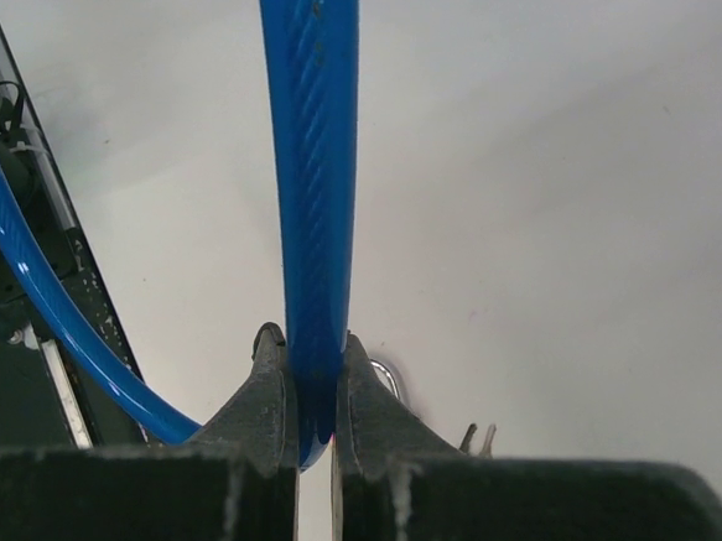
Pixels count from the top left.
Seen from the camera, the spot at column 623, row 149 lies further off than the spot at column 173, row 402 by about 0.10 meters.
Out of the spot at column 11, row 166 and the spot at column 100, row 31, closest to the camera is the spot at column 11, row 166.
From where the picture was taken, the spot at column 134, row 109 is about 0.49 meters away.
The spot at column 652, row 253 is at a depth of 0.47 meters.
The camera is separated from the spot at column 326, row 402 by 0.09 meters.
